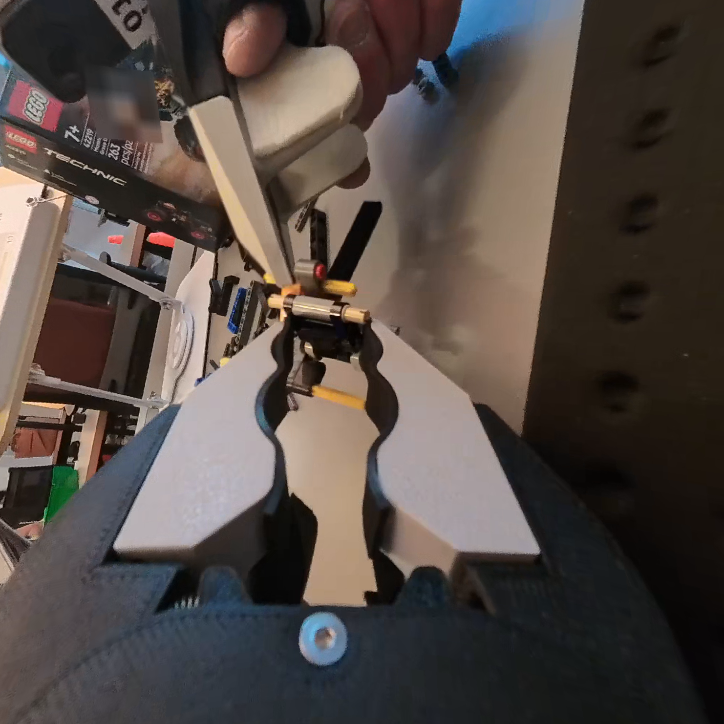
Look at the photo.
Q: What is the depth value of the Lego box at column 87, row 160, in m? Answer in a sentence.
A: The camera is 0.302 meters from the Lego box at column 87, row 160.
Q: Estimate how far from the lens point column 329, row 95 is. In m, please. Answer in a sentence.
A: It's roughly 0.132 meters from the lens.
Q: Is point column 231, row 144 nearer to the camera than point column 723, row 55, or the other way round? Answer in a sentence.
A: Pretty sure it's point column 723, row 55.
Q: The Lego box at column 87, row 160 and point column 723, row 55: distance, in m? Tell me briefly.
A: Somewhere around 0.380 meters.
